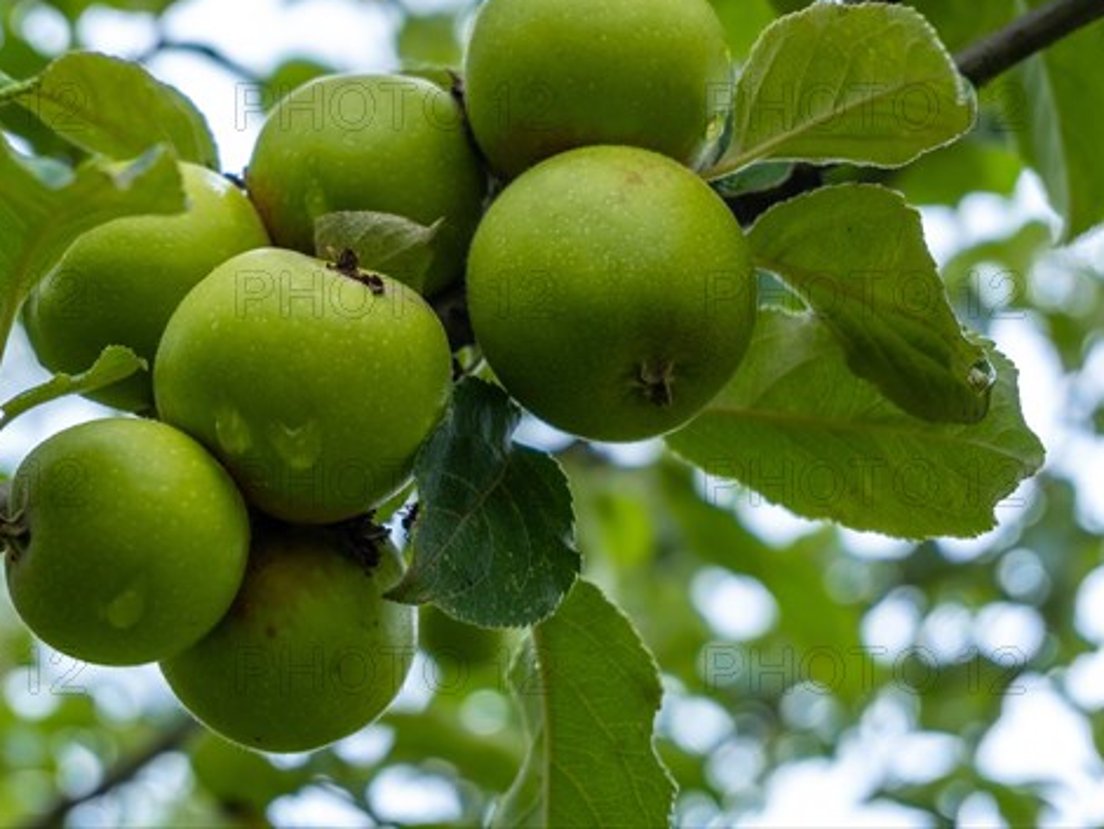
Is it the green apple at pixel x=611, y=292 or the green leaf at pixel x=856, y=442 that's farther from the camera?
The green leaf
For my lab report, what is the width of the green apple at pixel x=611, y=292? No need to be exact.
0.06 meters
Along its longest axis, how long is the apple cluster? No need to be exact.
0.18 meters
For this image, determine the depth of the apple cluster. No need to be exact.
0.50 meters
